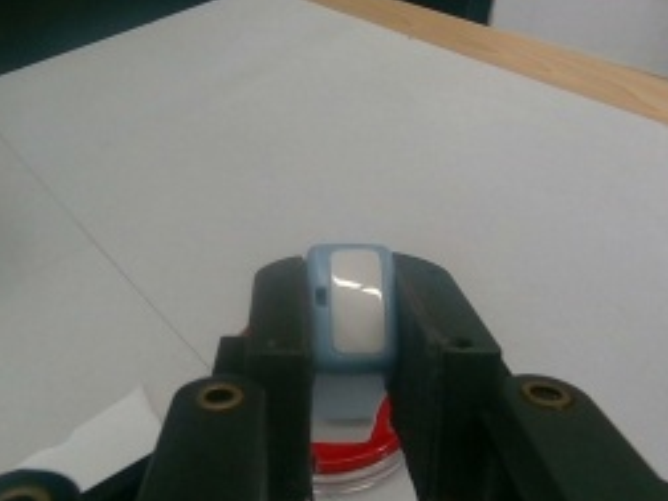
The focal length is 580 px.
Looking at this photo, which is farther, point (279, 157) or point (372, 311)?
point (279, 157)

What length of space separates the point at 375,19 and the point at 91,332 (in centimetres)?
40.2

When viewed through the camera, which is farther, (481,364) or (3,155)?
(3,155)

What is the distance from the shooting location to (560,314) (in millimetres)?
249

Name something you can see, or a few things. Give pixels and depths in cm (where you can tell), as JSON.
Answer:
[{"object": "white window", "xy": [353, 303]}, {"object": "dish", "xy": [345, 457], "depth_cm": 18.5}]

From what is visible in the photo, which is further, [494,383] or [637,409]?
[637,409]

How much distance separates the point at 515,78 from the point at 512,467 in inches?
15.02

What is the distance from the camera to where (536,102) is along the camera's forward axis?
0.379 meters

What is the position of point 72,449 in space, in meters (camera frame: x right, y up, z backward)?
(-0.097, -0.074, -0.204)

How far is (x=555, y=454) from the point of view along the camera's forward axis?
6.1 centimetres

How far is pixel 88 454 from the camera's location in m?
0.203

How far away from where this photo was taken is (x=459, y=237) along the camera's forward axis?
0.940 feet

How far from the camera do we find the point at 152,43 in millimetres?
471

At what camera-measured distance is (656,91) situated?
42.4cm

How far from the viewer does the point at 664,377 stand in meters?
0.224

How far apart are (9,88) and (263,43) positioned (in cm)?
19.8

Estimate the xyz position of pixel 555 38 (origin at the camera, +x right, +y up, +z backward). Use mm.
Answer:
(605, 581, -1643)

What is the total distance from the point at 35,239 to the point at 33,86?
0.619 ft
